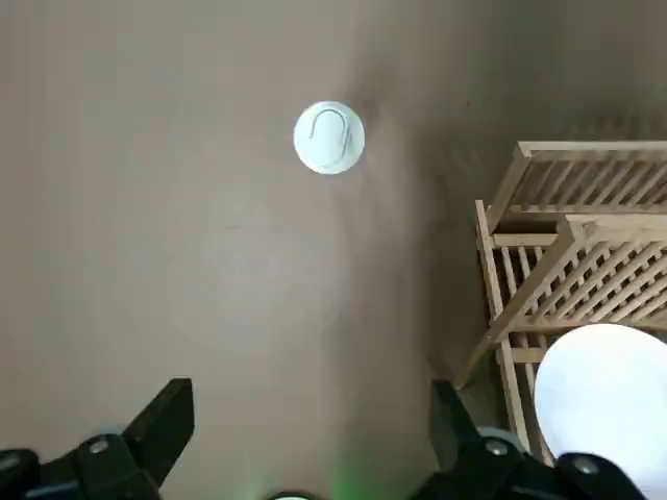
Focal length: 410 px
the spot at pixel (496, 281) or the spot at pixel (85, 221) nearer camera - The spot at pixel (496, 281).
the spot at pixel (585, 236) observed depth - 0.305 m.
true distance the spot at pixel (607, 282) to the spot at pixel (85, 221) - 0.665 m.
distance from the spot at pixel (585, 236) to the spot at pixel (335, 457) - 0.556 m.
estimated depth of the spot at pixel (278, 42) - 0.526 m.
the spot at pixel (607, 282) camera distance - 0.381 m.
